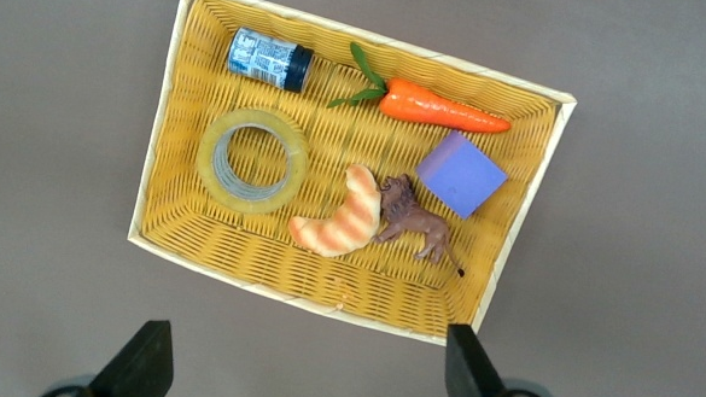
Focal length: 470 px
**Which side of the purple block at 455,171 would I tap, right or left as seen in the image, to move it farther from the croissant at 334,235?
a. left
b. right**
a

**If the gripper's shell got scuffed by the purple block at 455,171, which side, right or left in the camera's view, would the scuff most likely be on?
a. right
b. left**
a

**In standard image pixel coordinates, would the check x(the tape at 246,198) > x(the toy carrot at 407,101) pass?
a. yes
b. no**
b

